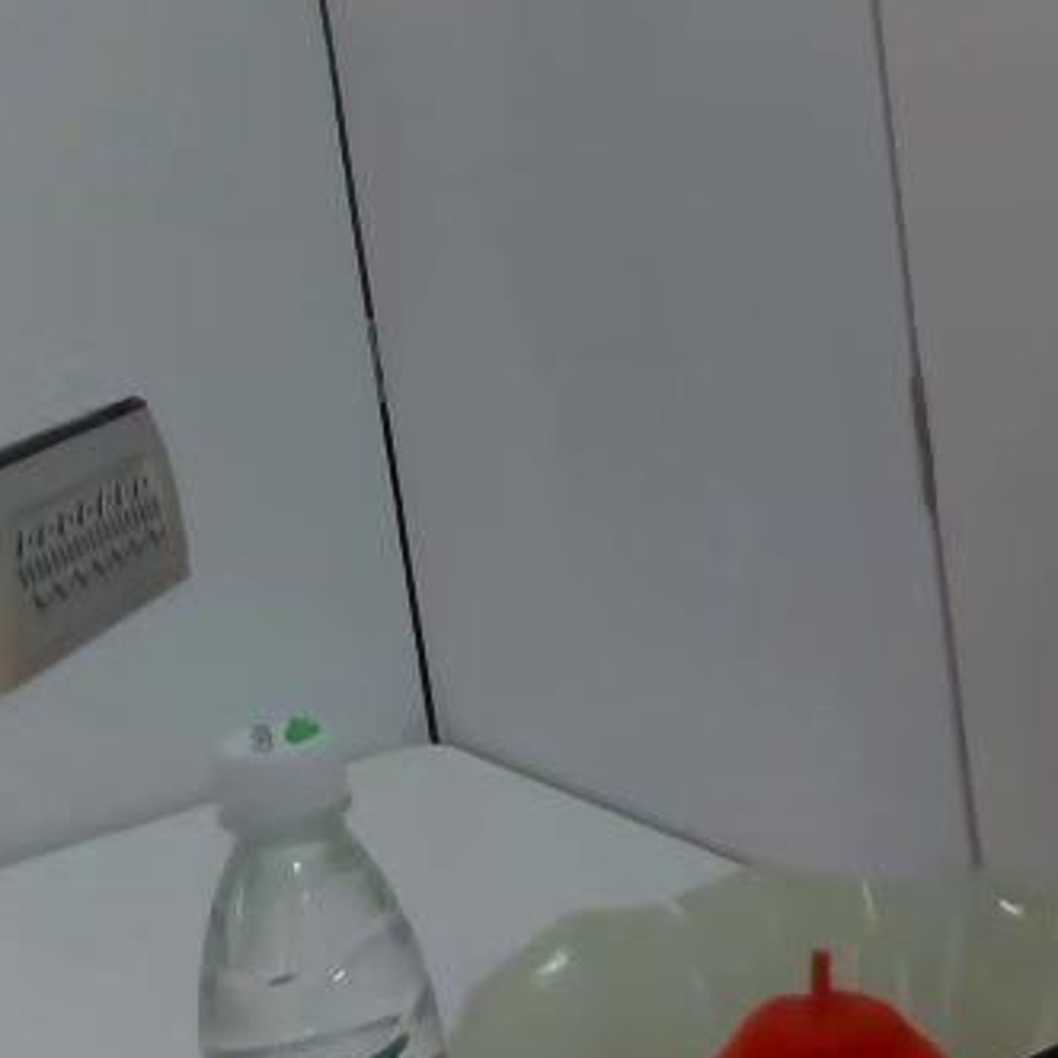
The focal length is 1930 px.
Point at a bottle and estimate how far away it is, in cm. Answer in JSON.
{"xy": [318, 998], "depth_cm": 45.9}
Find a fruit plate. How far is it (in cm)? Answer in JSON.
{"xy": [580, 1046], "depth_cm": 60.3}
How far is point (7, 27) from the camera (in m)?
0.922
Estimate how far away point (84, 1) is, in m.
0.937
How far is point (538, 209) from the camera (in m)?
0.846
